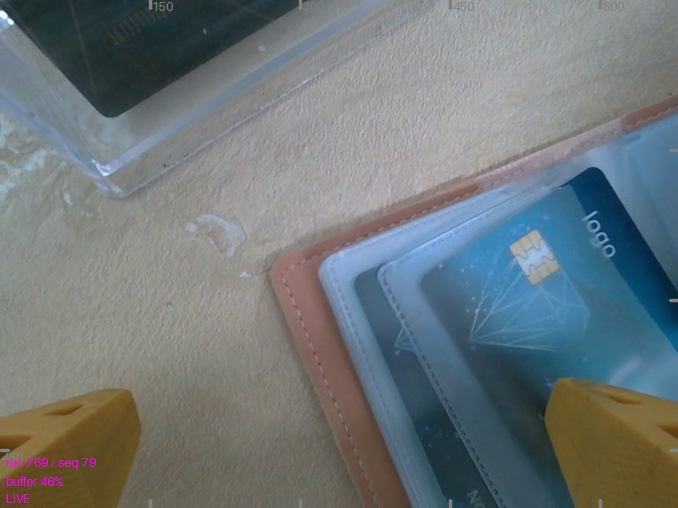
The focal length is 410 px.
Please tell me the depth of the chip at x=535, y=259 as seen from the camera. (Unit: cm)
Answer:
Around 9.6 cm
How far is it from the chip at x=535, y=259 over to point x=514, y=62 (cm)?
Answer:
Around 5.7 cm
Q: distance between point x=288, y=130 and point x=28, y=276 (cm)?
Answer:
Around 7.7 cm
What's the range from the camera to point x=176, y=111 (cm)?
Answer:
Around 10.9 cm
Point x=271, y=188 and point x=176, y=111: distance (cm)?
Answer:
Around 3.3 cm
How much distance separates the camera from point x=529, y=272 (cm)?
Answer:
Around 9.6 cm
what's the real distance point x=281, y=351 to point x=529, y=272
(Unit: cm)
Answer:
Around 6.3 cm
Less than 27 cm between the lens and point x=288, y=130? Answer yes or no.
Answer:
Yes
